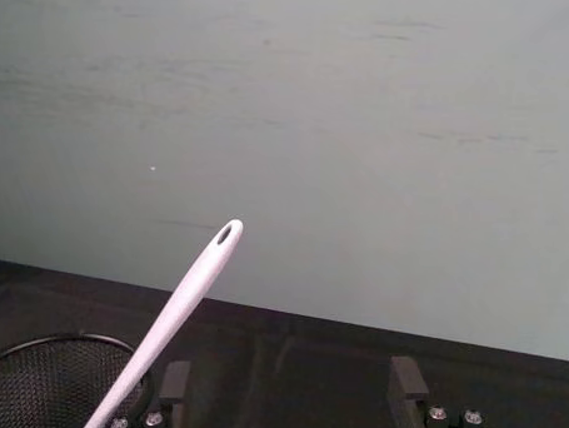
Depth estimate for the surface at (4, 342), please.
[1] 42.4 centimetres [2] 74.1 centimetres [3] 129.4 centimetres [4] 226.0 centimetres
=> 1
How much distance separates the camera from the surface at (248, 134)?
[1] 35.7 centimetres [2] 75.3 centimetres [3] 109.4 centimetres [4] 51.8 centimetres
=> 2
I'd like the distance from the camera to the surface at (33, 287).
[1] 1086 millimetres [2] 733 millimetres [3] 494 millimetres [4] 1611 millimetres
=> 3
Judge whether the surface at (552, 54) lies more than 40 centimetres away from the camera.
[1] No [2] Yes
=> 2
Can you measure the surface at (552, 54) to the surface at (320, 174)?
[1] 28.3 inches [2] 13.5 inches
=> 2
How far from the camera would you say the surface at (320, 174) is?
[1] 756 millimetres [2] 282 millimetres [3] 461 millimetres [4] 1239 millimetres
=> 1
